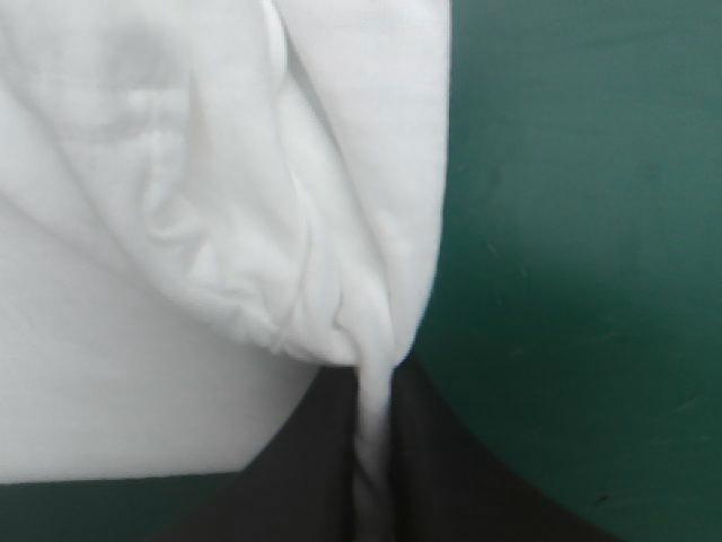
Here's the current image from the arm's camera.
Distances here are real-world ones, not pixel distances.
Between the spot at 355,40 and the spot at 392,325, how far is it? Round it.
5 centimeters
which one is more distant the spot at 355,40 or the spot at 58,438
The spot at 58,438
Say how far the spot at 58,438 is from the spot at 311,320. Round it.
7 centimeters
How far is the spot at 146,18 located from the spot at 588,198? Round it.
8 centimeters
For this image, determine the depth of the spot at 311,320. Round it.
11 centimeters
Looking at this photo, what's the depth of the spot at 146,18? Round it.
9 centimeters
